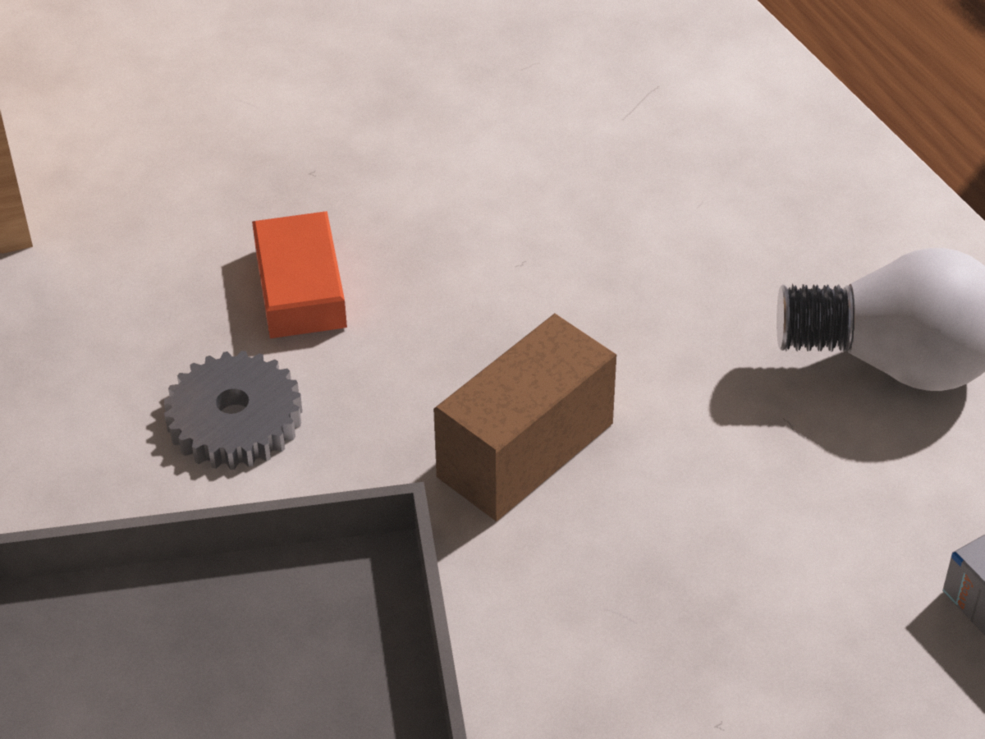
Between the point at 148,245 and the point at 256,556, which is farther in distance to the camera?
the point at 148,245

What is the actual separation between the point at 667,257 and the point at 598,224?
3.3 centimetres

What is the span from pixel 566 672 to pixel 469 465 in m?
0.083

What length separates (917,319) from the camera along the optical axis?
76.3cm

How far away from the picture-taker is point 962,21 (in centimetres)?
219.6

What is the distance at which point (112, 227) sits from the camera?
862mm

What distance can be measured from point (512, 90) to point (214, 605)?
0.296 m

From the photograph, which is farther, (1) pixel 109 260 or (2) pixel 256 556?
(1) pixel 109 260

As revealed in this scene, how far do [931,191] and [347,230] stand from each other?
0.796 ft

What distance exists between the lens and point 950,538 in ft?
2.466

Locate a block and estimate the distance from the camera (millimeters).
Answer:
(299, 274), 818 millimeters

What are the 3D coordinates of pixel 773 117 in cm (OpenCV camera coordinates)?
(12.1, -10.8, 90.4)

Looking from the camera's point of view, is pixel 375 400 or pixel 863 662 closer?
pixel 863 662

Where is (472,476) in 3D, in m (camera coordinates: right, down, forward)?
(-0.007, 0.038, 0.751)

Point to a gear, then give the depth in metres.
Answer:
[240, 429], 0.776 metres

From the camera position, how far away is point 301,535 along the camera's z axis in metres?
0.746

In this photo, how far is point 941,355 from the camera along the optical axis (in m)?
0.764

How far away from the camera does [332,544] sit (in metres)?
0.748

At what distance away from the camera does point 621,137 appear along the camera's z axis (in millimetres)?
896
